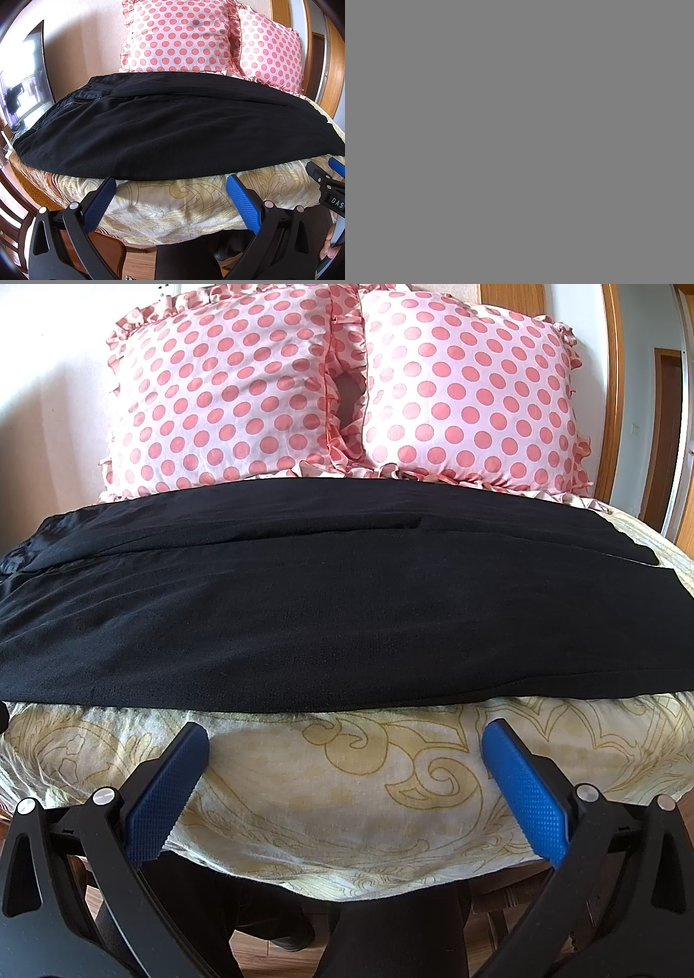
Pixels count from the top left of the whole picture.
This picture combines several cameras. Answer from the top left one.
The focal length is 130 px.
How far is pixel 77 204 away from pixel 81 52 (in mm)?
816

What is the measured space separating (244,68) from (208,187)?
1.813ft

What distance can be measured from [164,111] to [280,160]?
175mm

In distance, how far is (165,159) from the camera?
12.4 centimetres

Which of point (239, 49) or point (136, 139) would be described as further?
point (239, 49)

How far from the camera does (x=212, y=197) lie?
106 mm

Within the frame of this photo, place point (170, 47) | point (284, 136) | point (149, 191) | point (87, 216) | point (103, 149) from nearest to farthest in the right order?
point (87, 216) < point (149, 191) < point (103, 149) < point (284, 136) < point (170, 47)

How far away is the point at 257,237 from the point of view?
1.55 inches

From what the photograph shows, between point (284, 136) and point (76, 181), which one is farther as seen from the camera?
point (284, 136)

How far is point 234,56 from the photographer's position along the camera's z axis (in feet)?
1.520

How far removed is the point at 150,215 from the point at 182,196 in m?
0.036

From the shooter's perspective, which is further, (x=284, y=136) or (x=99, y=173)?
(x=284, y=136)

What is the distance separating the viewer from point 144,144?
0.134 meters

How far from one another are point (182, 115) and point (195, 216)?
13.7cm

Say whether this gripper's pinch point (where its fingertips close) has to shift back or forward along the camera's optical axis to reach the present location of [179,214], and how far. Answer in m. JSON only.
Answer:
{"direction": "back", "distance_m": 0.025}

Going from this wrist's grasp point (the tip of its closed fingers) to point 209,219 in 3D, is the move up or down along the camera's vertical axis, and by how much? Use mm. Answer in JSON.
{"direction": "down", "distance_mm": 41}

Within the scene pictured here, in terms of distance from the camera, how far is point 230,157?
12.5cm

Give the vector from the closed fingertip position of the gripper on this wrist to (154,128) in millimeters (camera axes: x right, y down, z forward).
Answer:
(-22, -50, 33)

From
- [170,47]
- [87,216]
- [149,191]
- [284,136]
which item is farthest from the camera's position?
[170,47]

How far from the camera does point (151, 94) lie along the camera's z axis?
249mm

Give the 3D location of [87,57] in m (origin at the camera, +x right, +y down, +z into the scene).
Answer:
(-0.470, -0.462, 0.512)

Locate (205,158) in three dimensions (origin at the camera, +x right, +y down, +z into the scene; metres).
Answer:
(0.032, 0.018, 0.125)

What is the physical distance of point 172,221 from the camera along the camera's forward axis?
0.358 feet

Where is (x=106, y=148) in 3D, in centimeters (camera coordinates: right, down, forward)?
(-7.2, 0.8, 13.3)

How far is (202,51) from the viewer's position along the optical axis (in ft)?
1.322

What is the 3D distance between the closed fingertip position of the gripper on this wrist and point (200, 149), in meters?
0.040

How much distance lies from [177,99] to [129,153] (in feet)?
0.508
